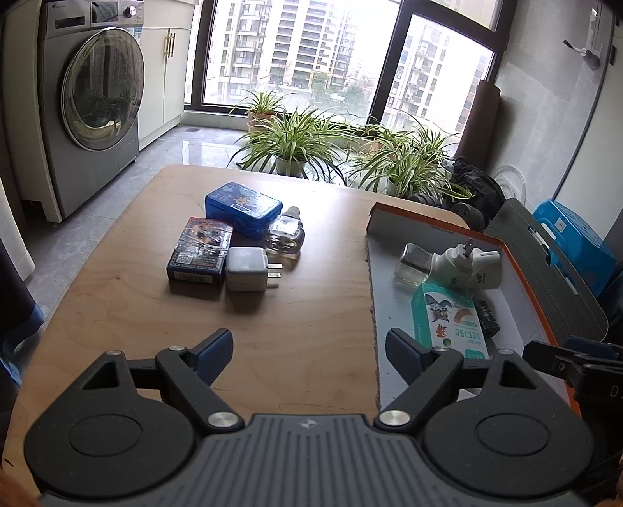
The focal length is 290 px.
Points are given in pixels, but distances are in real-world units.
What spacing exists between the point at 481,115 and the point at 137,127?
1862 millimetres

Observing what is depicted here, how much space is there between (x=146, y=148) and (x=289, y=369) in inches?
62.51

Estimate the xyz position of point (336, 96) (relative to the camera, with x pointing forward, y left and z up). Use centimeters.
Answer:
(164.5, -16.5, 110.0)

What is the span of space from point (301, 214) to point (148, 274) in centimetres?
22.2

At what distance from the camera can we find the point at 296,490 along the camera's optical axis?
40 millimetres

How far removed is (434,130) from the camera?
1721mm

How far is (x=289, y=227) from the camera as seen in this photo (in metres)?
0.330

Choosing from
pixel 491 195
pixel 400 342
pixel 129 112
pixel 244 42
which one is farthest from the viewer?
pixel 244 42

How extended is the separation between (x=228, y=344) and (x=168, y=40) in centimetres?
169.0

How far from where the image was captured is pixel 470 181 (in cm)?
123.8

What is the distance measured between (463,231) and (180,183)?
1.442ft

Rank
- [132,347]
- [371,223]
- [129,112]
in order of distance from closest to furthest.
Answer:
1. [132,347]
2. [371,223]
3. [129,112]

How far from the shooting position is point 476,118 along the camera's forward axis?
1.350 meters

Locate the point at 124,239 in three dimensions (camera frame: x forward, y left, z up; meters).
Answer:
(0.303, 0.228, 0.034)

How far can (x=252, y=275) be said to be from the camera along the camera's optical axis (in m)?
0.271

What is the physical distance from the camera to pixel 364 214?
1.455 ft

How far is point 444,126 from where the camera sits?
169.6cm

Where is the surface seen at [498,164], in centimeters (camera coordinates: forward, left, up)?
(140.4, -112.1, 61.4)

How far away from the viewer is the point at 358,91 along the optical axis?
161.7cm

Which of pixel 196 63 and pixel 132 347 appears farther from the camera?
pixel 196 63

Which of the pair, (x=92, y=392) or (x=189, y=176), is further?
(x=189, y=176)

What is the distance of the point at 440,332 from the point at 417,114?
1878 mm
